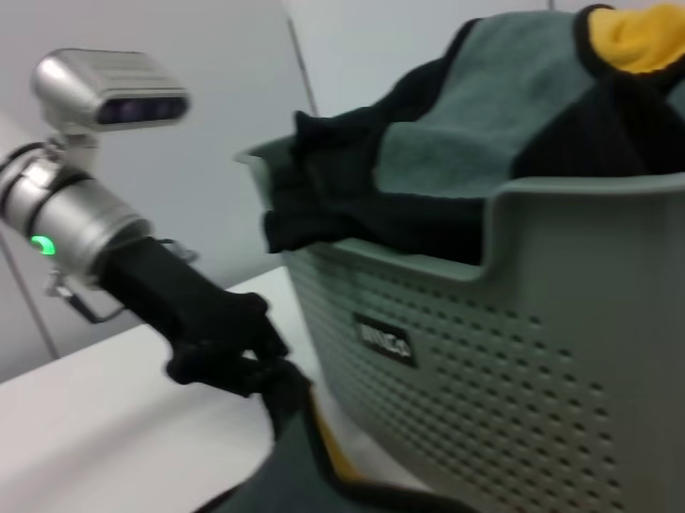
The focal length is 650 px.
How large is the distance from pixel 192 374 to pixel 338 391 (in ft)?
0.394

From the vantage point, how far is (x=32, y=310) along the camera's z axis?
0.754 metres

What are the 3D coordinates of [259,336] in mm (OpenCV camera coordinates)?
(-57, 50, 410)

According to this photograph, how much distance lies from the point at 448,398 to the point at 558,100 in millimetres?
180

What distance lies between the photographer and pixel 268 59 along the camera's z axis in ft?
2.693

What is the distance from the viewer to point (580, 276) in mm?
209

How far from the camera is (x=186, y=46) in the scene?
2.539 feet

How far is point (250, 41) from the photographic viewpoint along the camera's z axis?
2.645ft

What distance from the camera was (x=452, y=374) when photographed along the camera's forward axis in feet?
0.973

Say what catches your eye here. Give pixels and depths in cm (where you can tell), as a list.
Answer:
- towel (290, 470)
- box (514, 322): 24.3 cm

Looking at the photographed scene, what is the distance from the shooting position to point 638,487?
0.768 ft

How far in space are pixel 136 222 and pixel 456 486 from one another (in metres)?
0.250

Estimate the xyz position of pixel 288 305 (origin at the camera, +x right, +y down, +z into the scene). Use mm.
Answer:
(-69, 53, 725)

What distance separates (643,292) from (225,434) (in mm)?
388

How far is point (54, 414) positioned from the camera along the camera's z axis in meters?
0.614

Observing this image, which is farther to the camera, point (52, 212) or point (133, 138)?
point (133, 138)

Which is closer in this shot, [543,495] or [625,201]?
[625,201]
